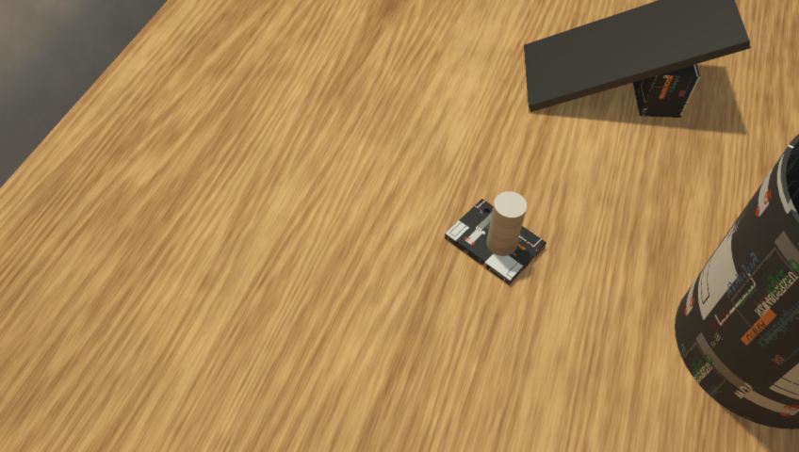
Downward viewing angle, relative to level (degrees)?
About 55°.
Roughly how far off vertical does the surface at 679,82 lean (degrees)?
About 0°.
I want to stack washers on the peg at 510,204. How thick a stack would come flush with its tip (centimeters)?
About 5.5 cm.
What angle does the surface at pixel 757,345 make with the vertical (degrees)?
About 0°.
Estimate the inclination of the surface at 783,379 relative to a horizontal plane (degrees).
About 90°.
